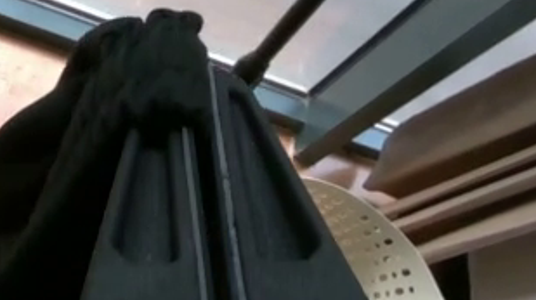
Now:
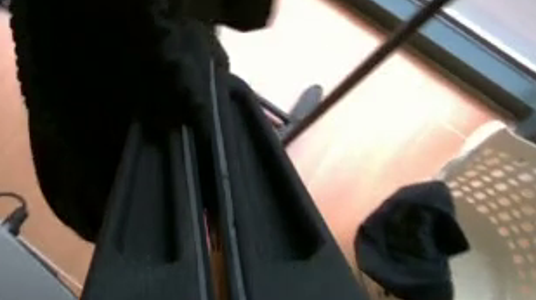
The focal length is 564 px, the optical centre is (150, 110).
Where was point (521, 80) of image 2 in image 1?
[285, 98]
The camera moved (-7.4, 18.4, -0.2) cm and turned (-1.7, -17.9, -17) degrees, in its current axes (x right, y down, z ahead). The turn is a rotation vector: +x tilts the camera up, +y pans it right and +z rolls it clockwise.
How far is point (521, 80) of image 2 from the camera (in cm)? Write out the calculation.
In image 1: (285, 98)
Lens distortion: small
Corrected for the turn = (285, 98) rotated by (1.7, 17.9, 17) degrees = (491, 153)
Parallax in y = 153 - 80 = 73 px
Pixels from centre = 153 - 110 = 43 px
Depth = (focal length · move down - pixels from centre · move ahead) / parallax = (564 · 18.4 - 43 · (-0.2)) / 73 = (10377.6 - (-8.6)) / 73 = 10386.2 / 73 = 142.3 cm
